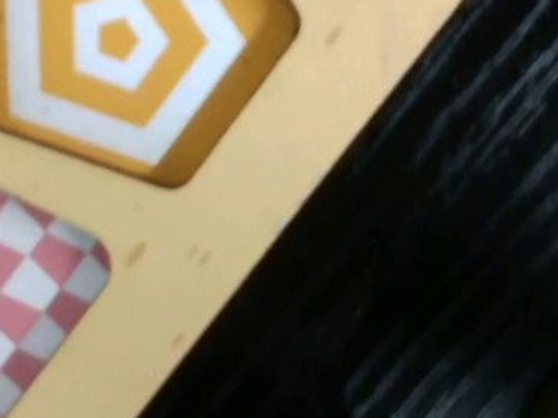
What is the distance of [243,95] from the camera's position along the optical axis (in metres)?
0.103

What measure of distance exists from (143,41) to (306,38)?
18mm

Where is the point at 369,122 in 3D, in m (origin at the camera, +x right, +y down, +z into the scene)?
(0.011, -0.010, 0.109)

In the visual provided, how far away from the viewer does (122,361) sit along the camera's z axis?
10.5cm

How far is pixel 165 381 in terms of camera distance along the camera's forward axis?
11.3 centimetres

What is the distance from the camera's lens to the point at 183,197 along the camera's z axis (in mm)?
102

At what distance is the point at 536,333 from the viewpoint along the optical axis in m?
0.116

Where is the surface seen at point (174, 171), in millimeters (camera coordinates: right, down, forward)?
(-12, -4, 104)

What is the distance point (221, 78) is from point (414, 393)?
1.84 inches

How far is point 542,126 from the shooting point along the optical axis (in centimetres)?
11.1

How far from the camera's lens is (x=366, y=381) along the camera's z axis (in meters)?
0.115

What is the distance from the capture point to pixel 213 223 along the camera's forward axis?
10.3 cm

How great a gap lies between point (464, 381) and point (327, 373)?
0.018 metres

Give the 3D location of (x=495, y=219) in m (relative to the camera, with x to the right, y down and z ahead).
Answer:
(0.027, 0.001, 0.113)

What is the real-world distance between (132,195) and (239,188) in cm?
1.2

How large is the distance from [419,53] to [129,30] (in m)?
0.032

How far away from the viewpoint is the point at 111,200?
0.333 feet
